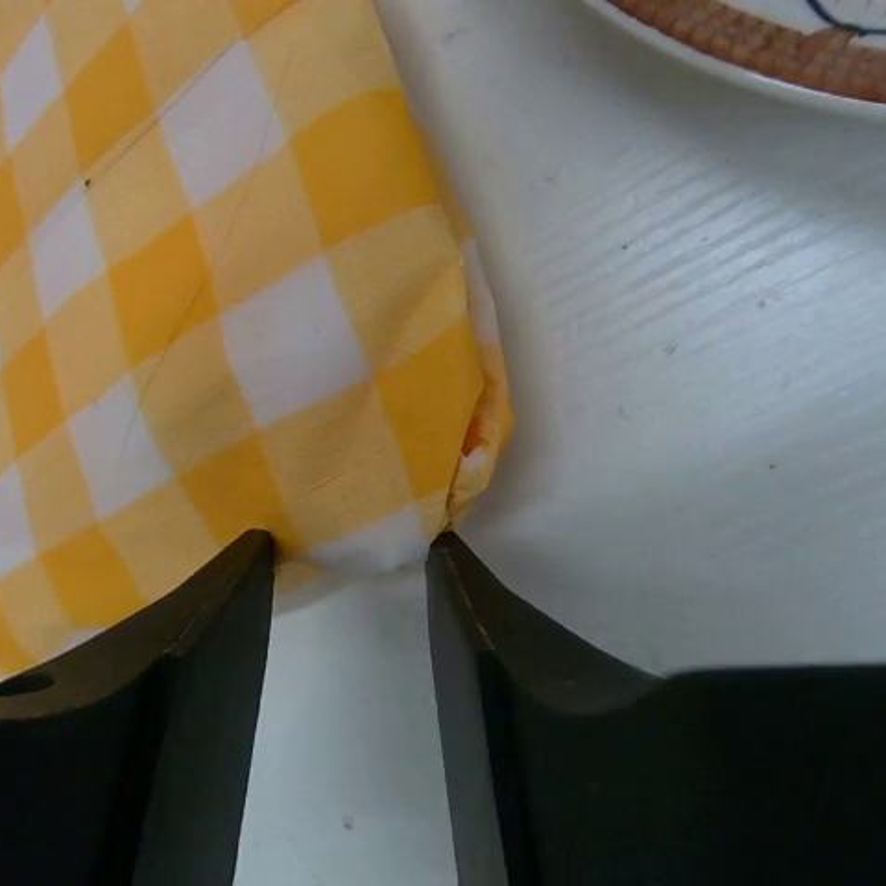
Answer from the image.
Question: Which half, top or bottom, does the patterned plate at pixel (x=885, y=56) occupy after the frame is given a three-quarter turn clockwise? Format: JSON
Answer: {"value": "top"}

Question: Does hugging the right side of the frame give more or less clearance from the patterned plate at pixel (x=885, y=56) than hugging the left side? Format: JSON
Answer: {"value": "less"}

Question: Which way should the cloth at pixel (x=135, y=296) slide to reach the farther side edge of the photo, right or left? Format: JSON
Answer: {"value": "right"}

